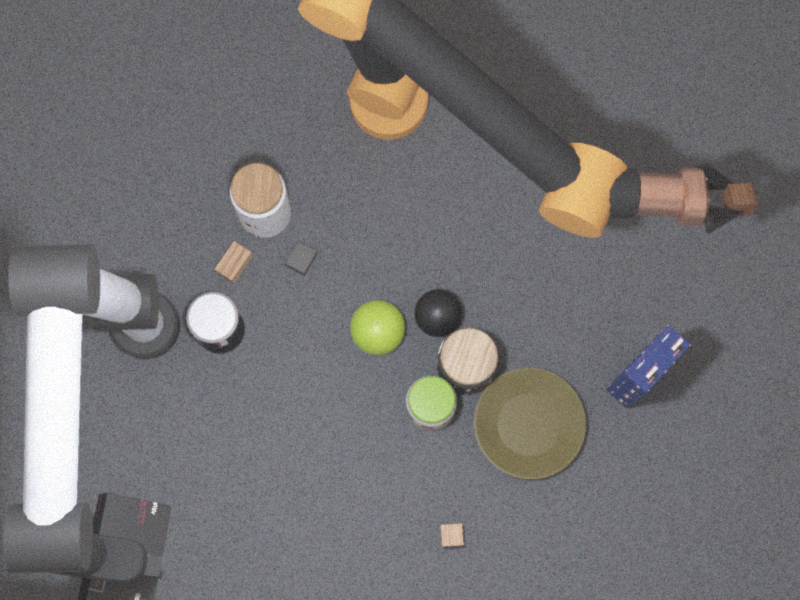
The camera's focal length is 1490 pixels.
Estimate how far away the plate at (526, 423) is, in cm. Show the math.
Real size ≈ 16.4 cm
Edges: (474, 423), (585, 423)
Size in the image = 585 − 474 = 111 px
Distance from the camera = focal length × real size / size in the image = 1490 × 16.4 / 111 = 220.1 cm
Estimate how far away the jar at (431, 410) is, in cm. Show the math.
Real size ≈ 7.8 cm
Edges: (431, 376), (431, 430)
Size in the image = 430 − 376 = 54 px
Distance from the camera = focal length × real size / size in the image = 1490 × 7.8 / 54 = 215.2 cm
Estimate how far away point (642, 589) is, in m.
2.175
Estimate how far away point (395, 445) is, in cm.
221.3
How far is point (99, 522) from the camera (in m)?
1.960
